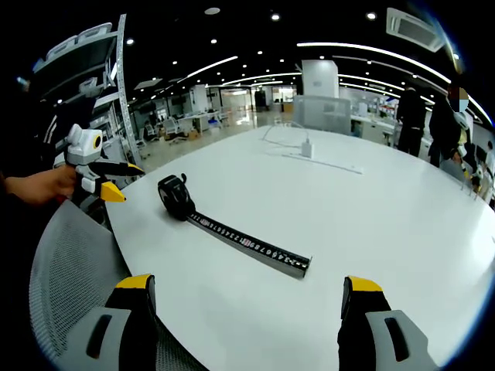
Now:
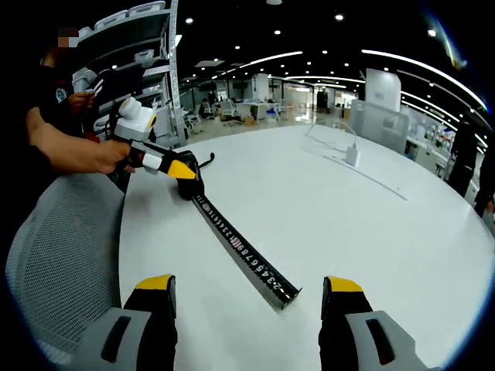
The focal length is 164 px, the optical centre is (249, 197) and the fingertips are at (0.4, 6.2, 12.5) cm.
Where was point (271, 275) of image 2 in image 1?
[285, 256]
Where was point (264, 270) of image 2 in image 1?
[279, 254]
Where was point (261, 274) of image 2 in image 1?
[277, 258]
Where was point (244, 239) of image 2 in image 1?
[252, 237]
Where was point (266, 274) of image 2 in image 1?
[281, 257]
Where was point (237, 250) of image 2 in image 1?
[250, 247]
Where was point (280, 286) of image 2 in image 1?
[295, 261]
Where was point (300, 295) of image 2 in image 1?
[312, 262]
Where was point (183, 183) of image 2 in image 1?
[174, 206]
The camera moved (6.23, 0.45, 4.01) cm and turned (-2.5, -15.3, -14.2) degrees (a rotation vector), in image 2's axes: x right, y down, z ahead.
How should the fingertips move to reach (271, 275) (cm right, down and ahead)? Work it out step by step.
In image 1: (285, 256)
Lens distortion: small
Corrected for the turn = (285, 256) rotated by (2.5, 15.3, 14.2) degrees = (317, 266)
Parallax in x = 317 - 271 = 46 px
Pixels from centre = 317 - 249 = 68 px
Depth = (focal length * move right - pixels from centre * move ahead) / parallax = (164 * 6.23 - 68 * 4.01) / 46 = (1021.72 - 272.68) / 46 = 749.04 / 46 = 16.3 cm
Right of the camera ≈ 2.4 cm
Down from the camera ≈ 8.6 cm
From the fingertips = (right, down, depth) - fingertips = (2.4, 8.6, 16.3) - (0.4, 6.2, 12.5) = (2.0, 2.4, 3.8) cm
Between the fingers? no
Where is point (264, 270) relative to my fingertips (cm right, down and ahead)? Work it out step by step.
In image 1: (279, 254)
Lens distortion: small
Corrected for the turn = (279, 254) rotated by (2.5, 15.3, 14.2) degrees = (311, 262)
Parallax in x = 311 - 264 = 47 px
Pixels from centre = 311 - 249 = 62 px
Depth = (focal length * move right - pixels from centre * move ahead) / parallax = (164 * 6.23 - 62 * 4.01) / 47 = (1021.72 - 248.62) / 47 = 773.1 / 47 = 16.4 cm
Right of the camera ≈ 1.7 cm
Down from the camera ≈ 7.9 cm
From the fingertips = (right, down, depth) - fingertips = (1.7, 7.9, 16.4) - (0.4, 6.2, 12.5) = (1.3, 1.7, 3.9) cm
Between the fingers? no
